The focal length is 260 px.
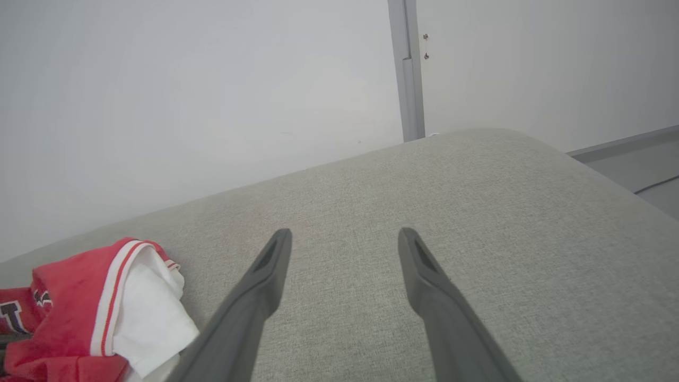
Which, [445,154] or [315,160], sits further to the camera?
[315,160]

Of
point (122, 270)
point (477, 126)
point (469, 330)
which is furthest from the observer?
point (477, 126)

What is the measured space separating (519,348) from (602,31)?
80.9cm

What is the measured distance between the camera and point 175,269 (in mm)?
256

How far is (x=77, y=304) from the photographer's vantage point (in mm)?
181

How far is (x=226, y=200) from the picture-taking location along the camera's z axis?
401 millimetres

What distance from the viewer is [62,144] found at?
0.512 metres

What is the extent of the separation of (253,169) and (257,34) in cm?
27.8

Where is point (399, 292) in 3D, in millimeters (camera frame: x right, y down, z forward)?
(49, 81, 206)

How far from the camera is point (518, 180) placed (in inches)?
11.66

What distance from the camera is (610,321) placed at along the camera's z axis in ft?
0.521

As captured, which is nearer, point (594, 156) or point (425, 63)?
point (425, 63)

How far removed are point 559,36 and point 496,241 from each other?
63.3 centimetres

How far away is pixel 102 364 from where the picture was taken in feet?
0.557

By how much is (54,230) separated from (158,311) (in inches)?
26.98

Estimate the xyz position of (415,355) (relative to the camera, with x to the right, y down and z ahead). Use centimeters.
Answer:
(5.1, 10.9, 16.9)

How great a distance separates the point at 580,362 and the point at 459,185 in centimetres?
19.2

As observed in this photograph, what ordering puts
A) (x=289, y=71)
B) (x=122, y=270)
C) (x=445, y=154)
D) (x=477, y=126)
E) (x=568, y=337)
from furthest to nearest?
1. (x=477, y=126)
2. (x=289, y=71)
3. (x=445, y=154)
4. (x=122, y=270)
5. (x=568, y=337)

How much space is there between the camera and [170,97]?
1.654 feet

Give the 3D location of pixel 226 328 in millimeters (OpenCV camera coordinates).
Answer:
(-28, 35, 65)

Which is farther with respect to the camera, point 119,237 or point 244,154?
point 244,154

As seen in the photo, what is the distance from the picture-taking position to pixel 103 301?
0.186m

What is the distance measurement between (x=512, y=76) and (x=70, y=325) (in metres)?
0.815
